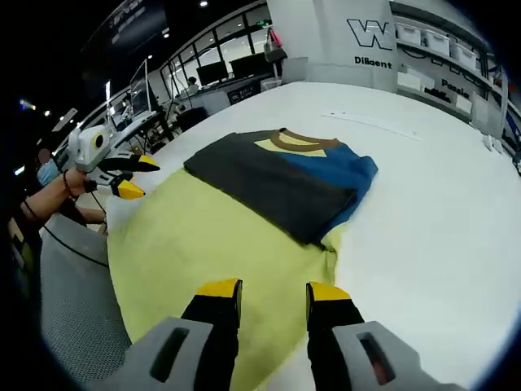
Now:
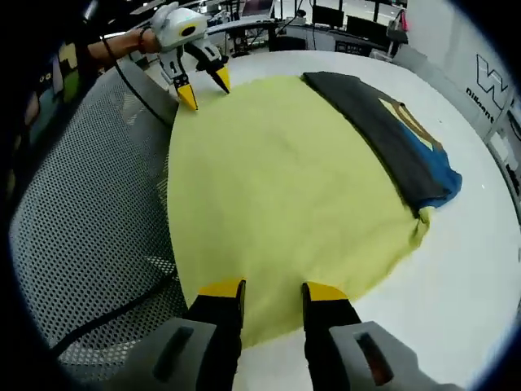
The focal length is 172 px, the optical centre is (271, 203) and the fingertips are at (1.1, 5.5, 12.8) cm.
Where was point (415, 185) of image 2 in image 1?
[303, 218]
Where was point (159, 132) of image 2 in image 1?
[101, 275]
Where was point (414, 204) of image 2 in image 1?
[311, 240]
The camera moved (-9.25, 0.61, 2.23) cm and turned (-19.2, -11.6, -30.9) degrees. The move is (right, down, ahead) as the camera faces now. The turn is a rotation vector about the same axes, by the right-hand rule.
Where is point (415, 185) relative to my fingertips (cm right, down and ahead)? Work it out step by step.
Match in image 1: (303, 218)
Lens distortion: too large to triangulate
Depth ≈ 14.6 cm
Right of the camera ≈ 16.7 cm
Down from the camera ≈ -2.1 cm
From the fingertips = (right, down, depth) - fingertips = (16.7, -2.1, 14.6) - (1.1, 5.5, 12.8) = (15.6, -7.6, 1.8) cm
Would the fingertips close on that exact spot? no
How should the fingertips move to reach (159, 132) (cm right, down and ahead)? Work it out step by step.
Match in image 1: (101, 275)
Lens distortion: too large to triangulate
Depth ≈ 19.2 cm
Right of the camera ≈ -16.0 cm
Down from the camera ≈ -10.2 cm
From the fingertips = (right, down, depth) - fingertips = (-16.0, -10.2, 19.2) - (1.1, 5.5, 12.8) = (-17.1, -15.7, 6.4) cm
Would the fingertips close on that exact spot? no
